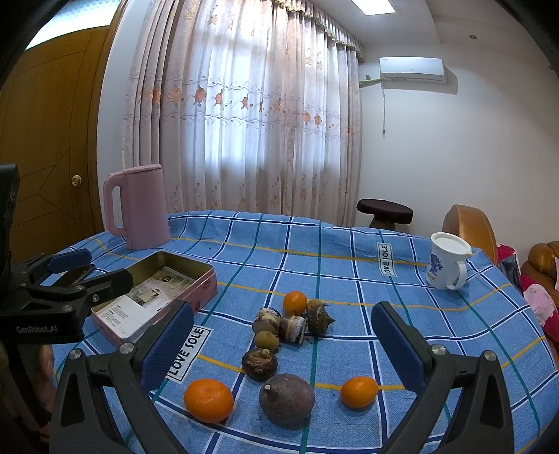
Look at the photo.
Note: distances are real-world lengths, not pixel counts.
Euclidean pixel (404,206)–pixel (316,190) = 1.03 m
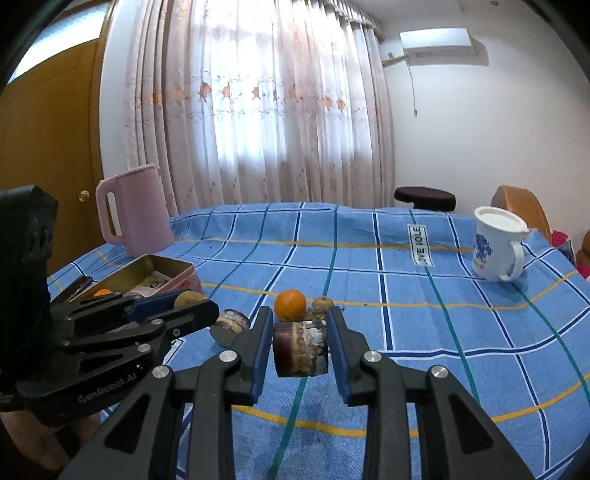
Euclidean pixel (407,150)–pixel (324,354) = 2.63 m
